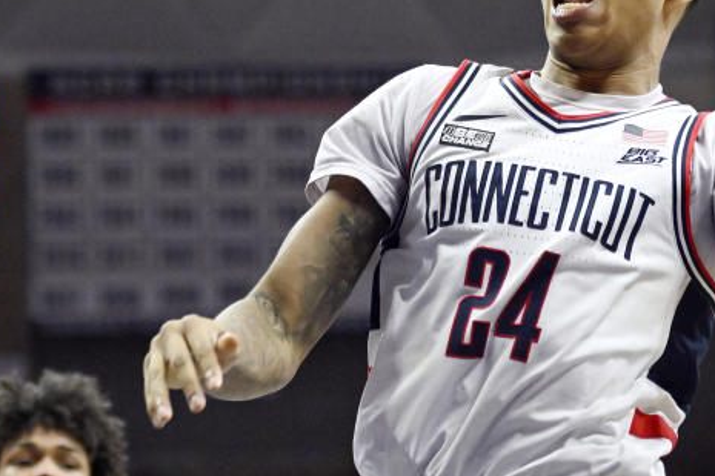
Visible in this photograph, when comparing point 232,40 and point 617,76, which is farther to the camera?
point 232,40

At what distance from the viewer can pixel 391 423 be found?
3121 millimetres

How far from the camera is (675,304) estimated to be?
3.13 m

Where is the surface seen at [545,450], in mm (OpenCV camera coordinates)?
(336, 382, 2980)

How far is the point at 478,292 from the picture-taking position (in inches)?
123

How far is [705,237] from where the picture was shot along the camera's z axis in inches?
124

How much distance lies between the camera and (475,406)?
9.91 feet

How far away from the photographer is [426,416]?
307 centimetres

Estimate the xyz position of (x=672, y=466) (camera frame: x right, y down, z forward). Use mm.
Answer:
(3420, 2479, 18088)

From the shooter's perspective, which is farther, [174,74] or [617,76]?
[174,74]

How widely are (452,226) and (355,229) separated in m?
0.23

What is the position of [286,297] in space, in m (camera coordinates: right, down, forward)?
(-0.14, 0.11, 3.21)

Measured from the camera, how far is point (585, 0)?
11.1 feet

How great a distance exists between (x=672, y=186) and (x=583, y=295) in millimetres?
289

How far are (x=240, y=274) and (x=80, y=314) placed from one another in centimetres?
152

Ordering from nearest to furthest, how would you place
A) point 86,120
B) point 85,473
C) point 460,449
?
point 460,449
point 85,473
point 86,120

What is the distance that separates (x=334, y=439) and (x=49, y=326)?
3435 mm

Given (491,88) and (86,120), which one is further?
(86,120)

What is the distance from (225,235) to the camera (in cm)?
1532

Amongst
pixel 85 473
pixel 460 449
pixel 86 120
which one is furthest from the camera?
pixel 86 120

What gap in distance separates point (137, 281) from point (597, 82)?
477 inches

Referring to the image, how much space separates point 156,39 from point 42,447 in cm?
1134

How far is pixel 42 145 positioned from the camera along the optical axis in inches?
587
